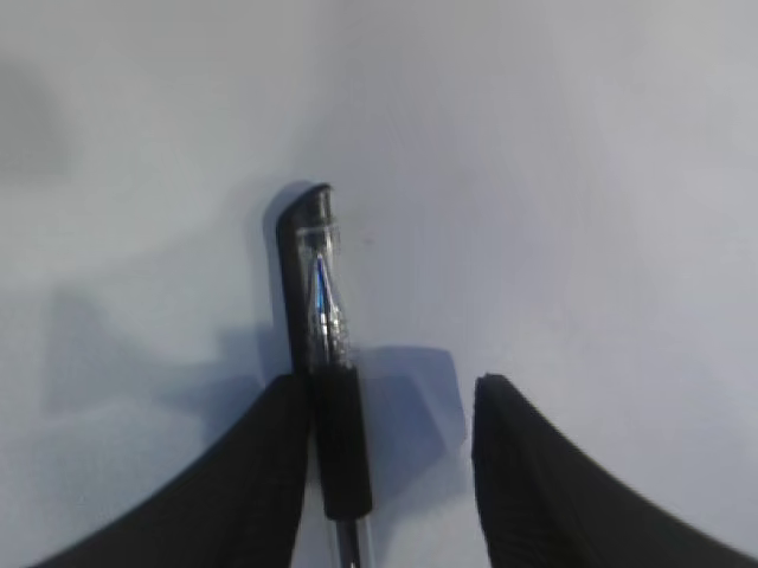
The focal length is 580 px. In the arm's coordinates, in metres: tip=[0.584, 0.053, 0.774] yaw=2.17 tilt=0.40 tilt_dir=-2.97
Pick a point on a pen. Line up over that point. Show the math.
Pen: at (326, 356)
Going straight down, the gripper lands at: (388, 413)
Error right in the image ≈ -0.014 m
Error up in the image ≈ 0.013 m
Image right, in the arm's axes = (cos(yaw), sin(yaw)) = (cos(2.17), sin(2.17)) = (-0.564, 0.826)
Image up, in the arm's axes = (-sin(yaw), cos(yaw)) = (-0.826, -0.564)
Move = error right × image right + error up × image up = -0.014 × (-0.564, 0.826) + 0.013 × (-0.826, -0.564) = (-0.003, -0.019) m
Target = tip + move = (0.584, 0.053) + (-0.003, -0.019) = (0.581, 0.034) m
Distance to move = √((-0.003)² + (-0.019)²) = 0.019 m
Lined up to begin with (within 0.02 m)? 0.019 < 0.02, so yes
